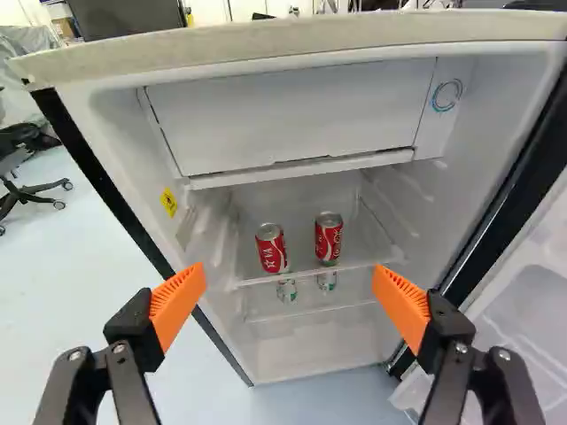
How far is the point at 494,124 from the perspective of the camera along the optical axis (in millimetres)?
237

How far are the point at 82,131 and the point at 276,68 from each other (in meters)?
0.165

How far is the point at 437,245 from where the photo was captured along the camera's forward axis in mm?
361

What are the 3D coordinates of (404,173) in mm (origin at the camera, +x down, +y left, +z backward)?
(-98, -222, -422)

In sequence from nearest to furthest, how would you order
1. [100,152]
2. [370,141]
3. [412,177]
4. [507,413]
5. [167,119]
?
[507,413], [100,152], [167,119], [370,141], [412,177]

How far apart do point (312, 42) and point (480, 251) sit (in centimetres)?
33.0

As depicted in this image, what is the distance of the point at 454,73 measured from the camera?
24.8 cm

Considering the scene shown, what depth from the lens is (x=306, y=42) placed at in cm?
14.8

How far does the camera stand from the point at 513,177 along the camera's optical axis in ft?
0.762

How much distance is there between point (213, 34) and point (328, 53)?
3.20 inches

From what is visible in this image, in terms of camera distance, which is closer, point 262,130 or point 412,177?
point 262,130

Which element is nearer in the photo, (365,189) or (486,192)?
(486,192)

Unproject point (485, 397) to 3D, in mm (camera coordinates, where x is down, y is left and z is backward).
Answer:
(85, -93, -98)

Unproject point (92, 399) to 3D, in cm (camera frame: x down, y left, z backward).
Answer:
(8.2, 9.4, -9.2)

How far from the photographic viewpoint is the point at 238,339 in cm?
48.2

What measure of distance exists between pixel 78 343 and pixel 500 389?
1.147 metres

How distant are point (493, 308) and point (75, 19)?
4.745m

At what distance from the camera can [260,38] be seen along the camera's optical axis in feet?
0.468

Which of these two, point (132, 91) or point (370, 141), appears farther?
point (370, 141)

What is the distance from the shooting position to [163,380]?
63.4 centimetres

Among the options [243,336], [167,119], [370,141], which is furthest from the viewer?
[243,336]

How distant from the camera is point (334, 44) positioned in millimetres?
151

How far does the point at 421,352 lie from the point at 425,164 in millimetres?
337
